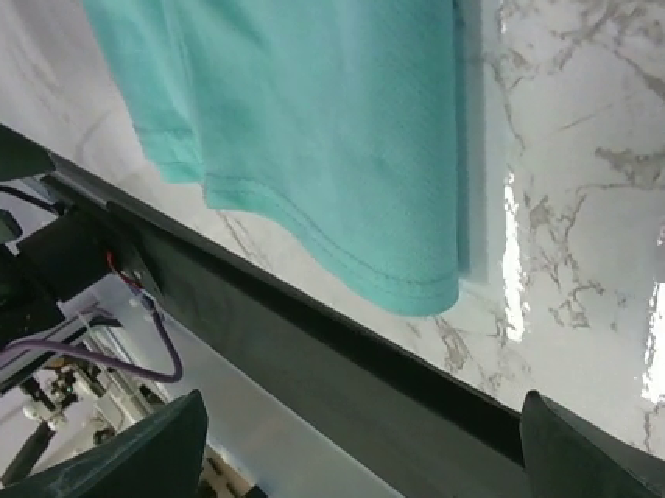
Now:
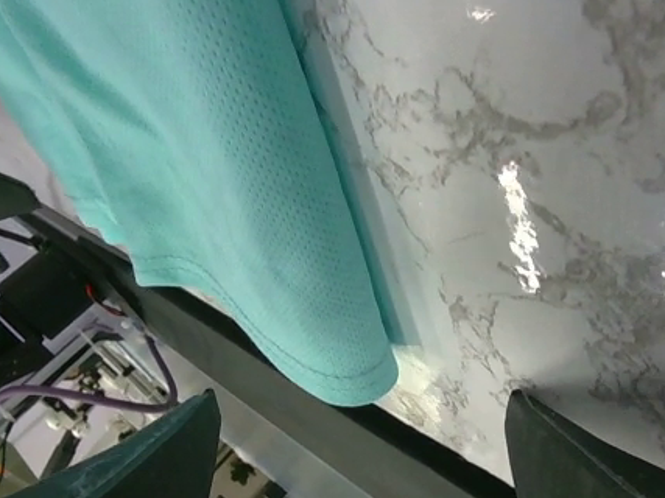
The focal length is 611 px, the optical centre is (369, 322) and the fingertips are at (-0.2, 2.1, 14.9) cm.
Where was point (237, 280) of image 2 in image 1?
[321, 186]
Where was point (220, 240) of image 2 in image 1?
[312, 147]
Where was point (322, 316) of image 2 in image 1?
[412, 210]
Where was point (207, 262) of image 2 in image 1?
[283, 181]
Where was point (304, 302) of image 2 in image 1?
[399, 194]
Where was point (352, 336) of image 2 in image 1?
[433, 237]
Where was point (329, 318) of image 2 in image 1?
[418, 213]
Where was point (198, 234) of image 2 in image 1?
[280, 152]
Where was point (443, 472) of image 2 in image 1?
[468, 426]
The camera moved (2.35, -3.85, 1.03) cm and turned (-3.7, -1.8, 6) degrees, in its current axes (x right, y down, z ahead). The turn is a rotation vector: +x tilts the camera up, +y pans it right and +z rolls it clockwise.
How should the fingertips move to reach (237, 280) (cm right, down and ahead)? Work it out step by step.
Match in image 1: (321, 186)
Lens distortion: small
With the camera's turn undone = (321, 186) rotated by (3.7, 1.8, -6) degrees = (323, 149)
Shift in y = 149 − 280 = -131 px
Pixels from centre = 149 − 322 = -173 px
Depth = (focal length × move down − pixels from centre × move ahead) ÷ shift = (611 × (-3.85) − (-173) × 1.03) ÷ (-131) = (-2352.35 − (-178.19)) ÷ (-131) = -2174.16 ÷ (-131) = 16.6 cm
Right of the camera = (x − centre x) × depth ÷ focal length = (237 − 369) × 16.6 ÷ 611 = -3.6 cm
Down from the camera = (y − centre y) × depth ÷ focal length = (280 − 322) × 16.6 ÷ 611 = -1.1 cm
From the fingertips = (right, down, depth) − fingertips = (-3.6, -1.1, 16.6) − (-0.2, 2.1, 14.9) = (-3.4, -3.2, 1.7) cm
Between the fingers? no
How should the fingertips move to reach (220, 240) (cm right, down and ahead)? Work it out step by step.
Match in image 1: (312, 147)
Lens distortion: small
With the camera's turn undone = (312, 147) rotated by (3.7, 1.8, -6) degrees = (310, 110)
Shift in y = 110 − 240 = -130 px
Pixels from centre = 110 − 322 = -212 px
Depth = (focal length × move down − pixels from centre × move ahead) ÷ shift = (611 × (-3.85) − (-212) × 1.03) ÷ (-130) = (-2352.35 − (-218.36)) ÷ (-130) = -2133.99 ÷ (-130) = 16.4 cm
Right of the camera = (x − centre x) × depth ÷ focal length = (220 − 369) × 16.4 ÷ 611 = -4.0 cm
Down from the camera = (y − centre y) × depth ÷ focal length = (240 − 322) × 16.4 ÷ 611 = -2.2 cm
From the fingertips = (right, down, depth) − fingertips = (-4.0, -2.2, 16.4) − (-0.2, 2.1, 14.9) = (-3.8, -4.3, 1.5) cm
Between the fingers? no
